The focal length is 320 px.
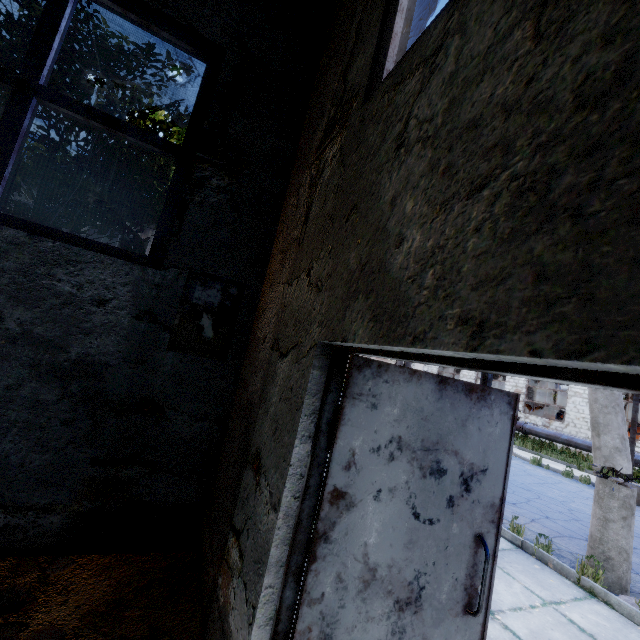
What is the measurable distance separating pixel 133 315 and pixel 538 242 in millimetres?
3190

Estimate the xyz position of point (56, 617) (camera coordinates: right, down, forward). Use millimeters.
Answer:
(-1804, 2037, 2191)

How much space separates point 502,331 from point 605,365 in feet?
0.71

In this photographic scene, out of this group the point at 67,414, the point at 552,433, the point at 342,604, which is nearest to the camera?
the point at 342,604

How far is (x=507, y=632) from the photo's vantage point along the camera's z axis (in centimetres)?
317

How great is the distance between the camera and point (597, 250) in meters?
0.65

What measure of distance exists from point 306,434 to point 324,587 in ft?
2.58

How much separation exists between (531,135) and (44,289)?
11.4 feet

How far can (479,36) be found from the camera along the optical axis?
118cm

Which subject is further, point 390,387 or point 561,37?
point 390,387

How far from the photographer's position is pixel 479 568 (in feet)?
6.28

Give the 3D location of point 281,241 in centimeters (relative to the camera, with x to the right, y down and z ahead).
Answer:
(-39, -80, 326)

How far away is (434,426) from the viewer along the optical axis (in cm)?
190

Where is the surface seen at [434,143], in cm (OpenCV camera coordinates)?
(45, -70, 127)

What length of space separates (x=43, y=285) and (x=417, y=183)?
10.2 feet

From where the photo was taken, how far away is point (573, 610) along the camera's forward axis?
3.79 meters

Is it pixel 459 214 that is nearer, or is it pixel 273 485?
pixel 459 214

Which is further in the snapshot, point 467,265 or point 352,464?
point 352,464

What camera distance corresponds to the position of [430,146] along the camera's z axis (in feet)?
4.22

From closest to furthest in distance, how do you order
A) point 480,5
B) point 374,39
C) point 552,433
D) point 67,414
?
point 480,5 → point 374,39 → point 67,414 → point 552,433

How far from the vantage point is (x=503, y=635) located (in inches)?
123

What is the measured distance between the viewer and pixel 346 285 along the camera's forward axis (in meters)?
1.65

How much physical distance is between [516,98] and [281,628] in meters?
2.47
